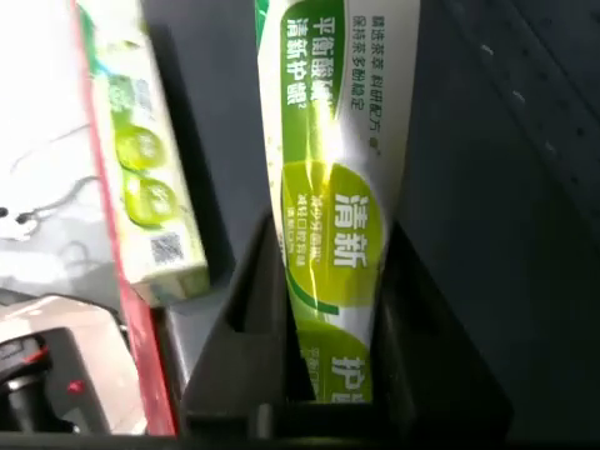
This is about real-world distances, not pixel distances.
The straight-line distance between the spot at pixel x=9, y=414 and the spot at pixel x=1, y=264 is 53.6 centimeters.
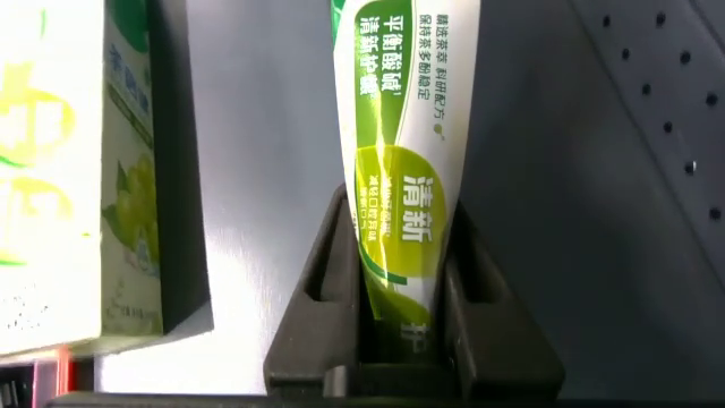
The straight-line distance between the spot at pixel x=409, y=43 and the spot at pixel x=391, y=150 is 2.5 centimeters.
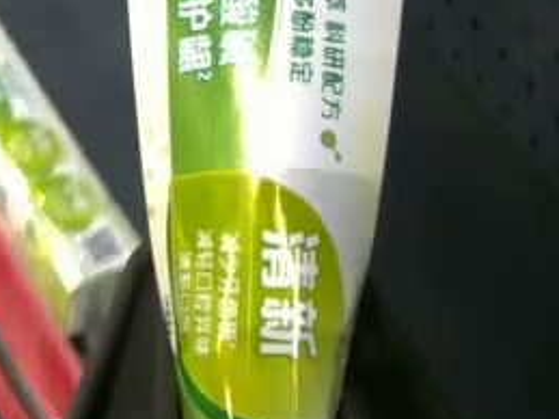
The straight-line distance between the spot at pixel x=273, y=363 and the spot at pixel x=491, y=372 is 32.3 centimeters.
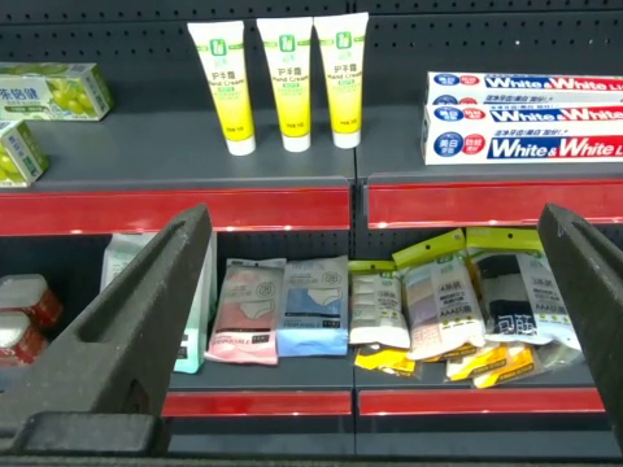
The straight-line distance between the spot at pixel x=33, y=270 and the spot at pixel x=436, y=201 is 85.4 centimeters.
